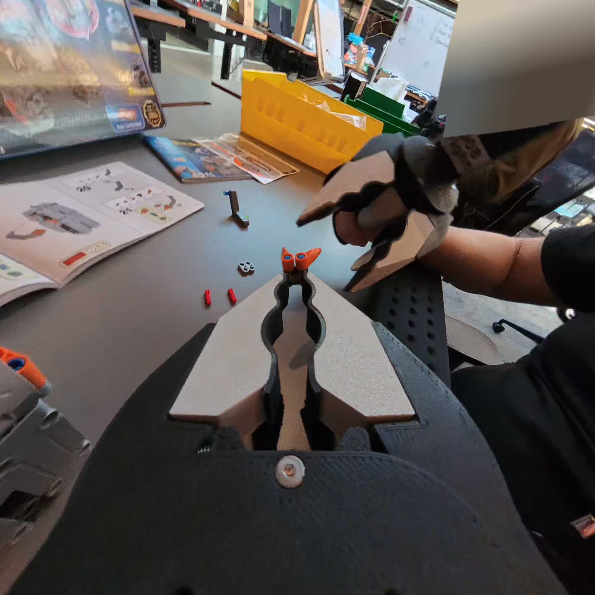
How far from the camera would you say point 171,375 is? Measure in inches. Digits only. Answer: 3.0
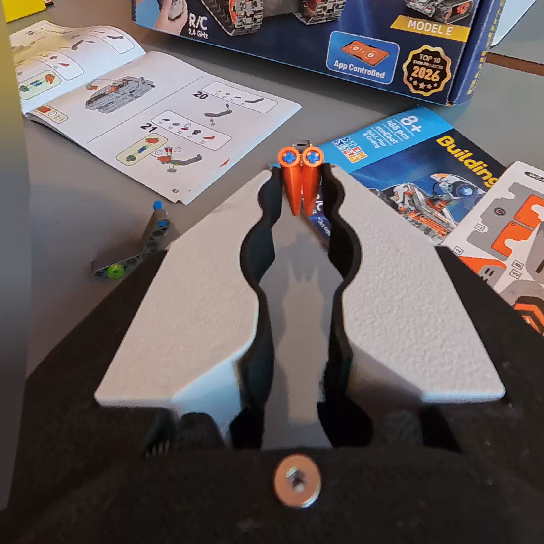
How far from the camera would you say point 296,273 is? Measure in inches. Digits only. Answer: 8.2
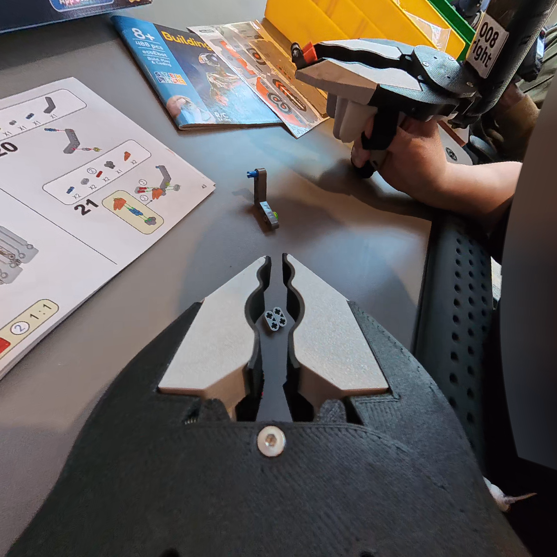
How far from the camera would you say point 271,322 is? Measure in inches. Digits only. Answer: 6.7
